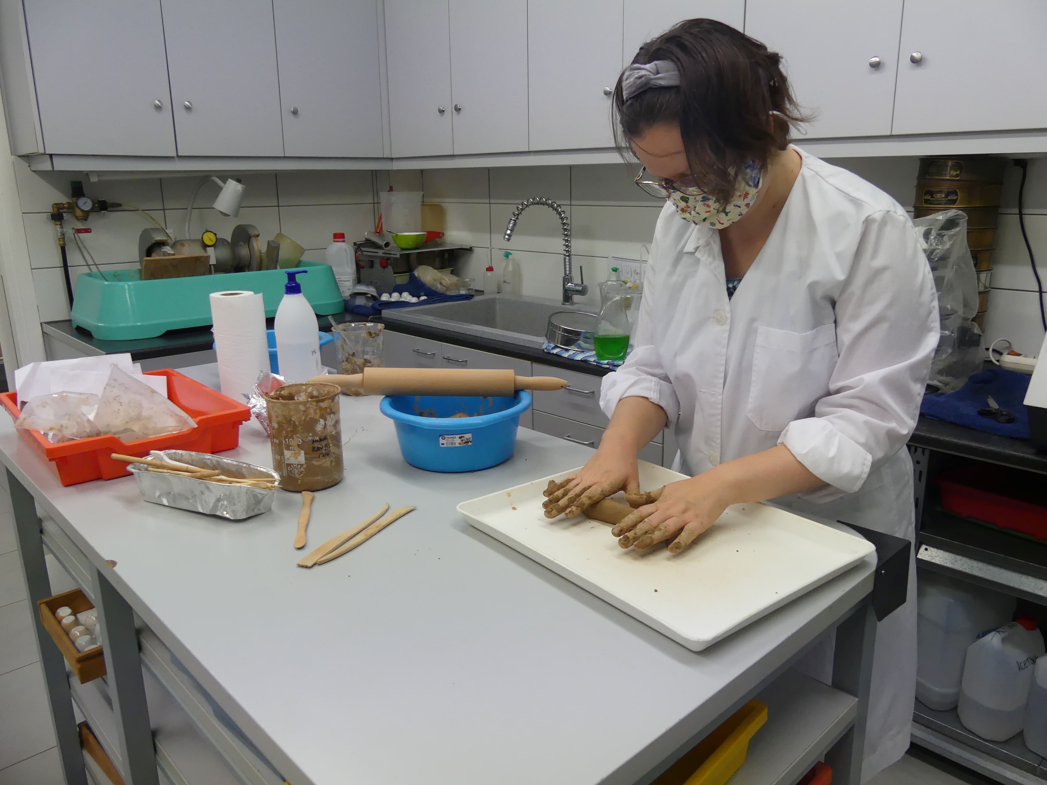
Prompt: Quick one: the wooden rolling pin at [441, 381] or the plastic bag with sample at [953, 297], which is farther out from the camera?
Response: The farther one is the plastic bag with sample.

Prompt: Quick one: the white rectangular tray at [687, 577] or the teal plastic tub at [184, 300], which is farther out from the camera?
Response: The farther one is the teal plastic tub.

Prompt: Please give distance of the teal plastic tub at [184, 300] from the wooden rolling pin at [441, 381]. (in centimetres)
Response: They're about 143cm apart.

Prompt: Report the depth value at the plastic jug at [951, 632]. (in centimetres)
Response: Estimated at 200cm.

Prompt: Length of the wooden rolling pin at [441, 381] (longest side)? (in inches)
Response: Estimated 15in.

